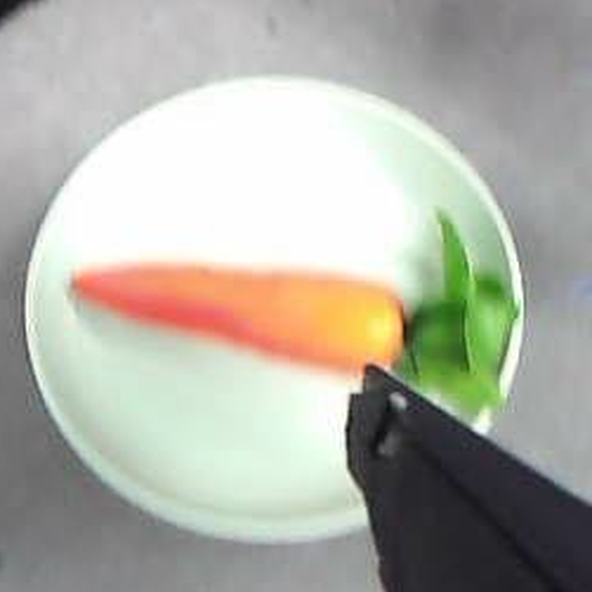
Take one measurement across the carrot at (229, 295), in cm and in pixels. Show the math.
True span ≈ 12.1 cm
Edge pixels: (119, 267), (402, 340)
Span in pixels = √((402 − 119)² + (340 − 267)²) = 292 px
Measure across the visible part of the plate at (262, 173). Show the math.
True span ≈ 20.3 cm
Edge pixels: (116, 491), (389, 103)
Span in pixels = √((389 − 116)² + (491 − 103)²) = 474 px
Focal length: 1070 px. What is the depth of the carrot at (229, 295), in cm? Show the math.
Distance = focal length × true span ÷ span in pixels = 1070 × 12.1 ÷ 292 = 44.3 cm
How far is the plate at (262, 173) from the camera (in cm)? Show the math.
Distance = focal length × true span ÷ span in pixels = 1070 × 20.3 ÷ 474 = 45.8 cm
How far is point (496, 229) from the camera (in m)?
0.44
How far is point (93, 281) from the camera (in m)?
0.46
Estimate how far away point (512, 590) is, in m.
0.09
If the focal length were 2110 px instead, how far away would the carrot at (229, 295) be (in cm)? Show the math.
Distance = focal length × true span ÷ span in pixels = 2110 × 12.1 ÷ 292 = 87.4 cm
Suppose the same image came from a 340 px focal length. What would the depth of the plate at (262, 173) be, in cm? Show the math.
Distance = focal length × true span ÷ span in pixels = 340 × 20.3 ÷ 474 = 14.6 cm
